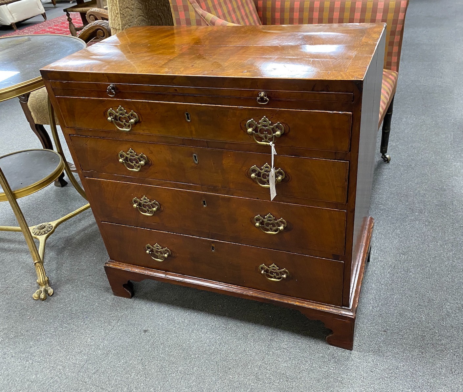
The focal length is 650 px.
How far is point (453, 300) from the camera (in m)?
1.920
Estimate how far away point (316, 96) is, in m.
1.444
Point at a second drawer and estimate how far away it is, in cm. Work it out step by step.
Position in the image: (219, 168)
Edges: (75, 150), (346, 182)
Size in the image = √((346 - 75)² + (182 - 150)²) = 273 px
True size ≈ 69.2 cm
Depth = focal length × true size / size in the image = 650 × 69.2 / 273 = 164.8 cm
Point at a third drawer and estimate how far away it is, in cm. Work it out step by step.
Position in the image: (221, 216)
Edges: (91, 196), (343, 235)
Size in the image = √((343 - 91)² + (235 - 196)²) = 255 px
True size ≈ 68.5 cm
Depth = focal length × true size / size in the image = 650 × 68.5 / 255 = 174.6 cm
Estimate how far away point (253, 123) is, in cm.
152.4
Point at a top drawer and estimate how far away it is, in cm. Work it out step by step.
Position in the image: (211, 122)
Edges: (61, 110), (348, 131)
Size in the image = √((348 - 61)² + (131 - 110)²) = 288 px
True size ≈ 69.5 cm
Depth = focal length × true size / size in the image = 650 × 69.5 / 288 = 156.9 cm
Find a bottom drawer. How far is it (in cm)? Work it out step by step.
Position in the image: (228, 263)
Edges: (103, 237), (341, 283)
Size in the image = √((341 - 103)² + (283 - 237)²) = 242 px
True size ≈ 68.5 cm
Depth = focal length × true size / size in the image = 650 × 68.5 / 242 = 184.0 cm
